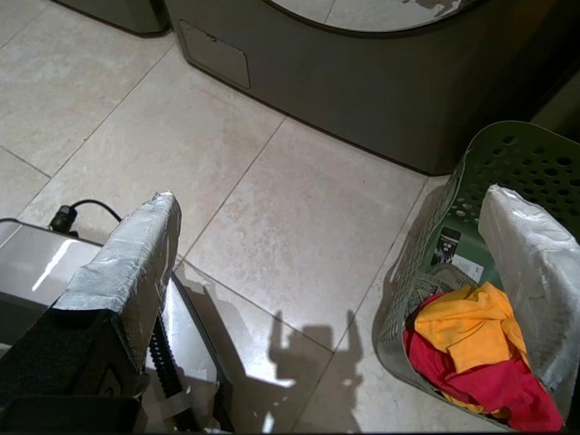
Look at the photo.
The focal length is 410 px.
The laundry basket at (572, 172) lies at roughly 569mm from the camera.
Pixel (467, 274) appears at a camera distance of 769mm.
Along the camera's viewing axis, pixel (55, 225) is 588mm out.
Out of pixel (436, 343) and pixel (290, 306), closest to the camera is pixel (436, 343).
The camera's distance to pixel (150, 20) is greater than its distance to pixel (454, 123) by 271mm.
